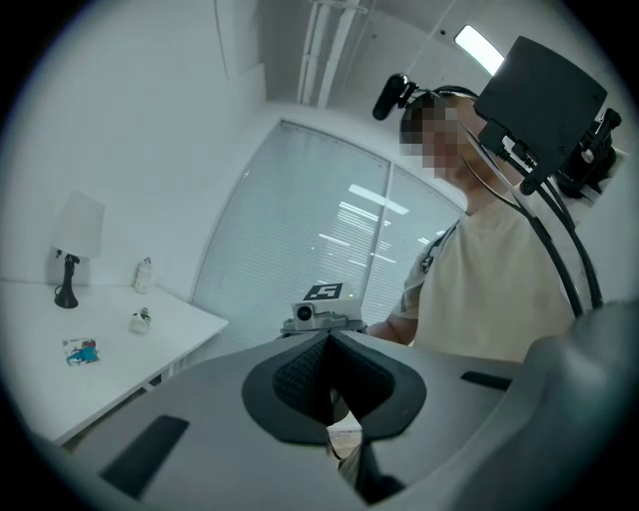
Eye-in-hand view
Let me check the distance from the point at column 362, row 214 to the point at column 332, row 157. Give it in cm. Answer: 55.1 cm.
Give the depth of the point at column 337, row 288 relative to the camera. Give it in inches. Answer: 8.2 in.
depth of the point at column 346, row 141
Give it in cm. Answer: 117.6 cm.
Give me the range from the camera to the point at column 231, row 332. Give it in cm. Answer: 77.4 cm.
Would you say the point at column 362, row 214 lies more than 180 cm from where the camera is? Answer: No.
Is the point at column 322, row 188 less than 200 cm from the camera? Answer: Yes.
